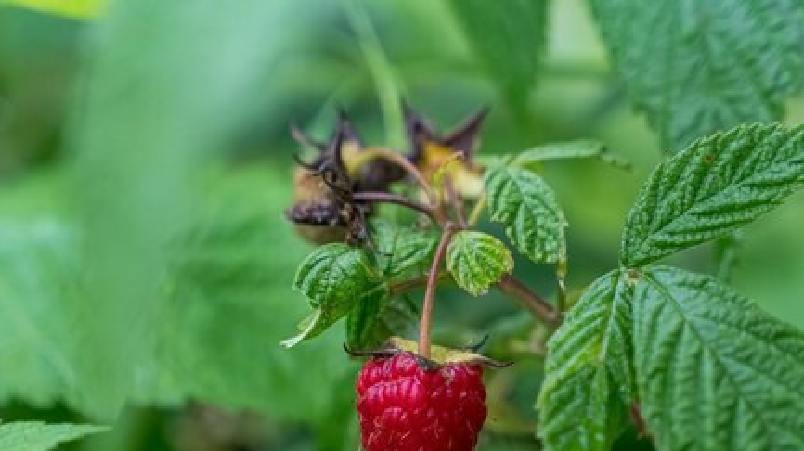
Can you tell how far the berry stem near (x=433, y=290) is from the camera? Answer in a sentence.
Its depth is about 28.6 centimetres.
need distance the dark green leaf near (x=736, y=399) to the red raspberry near (x=418, y=422)
Answer in a sentence.
They're about 4.4 centimetres apart.
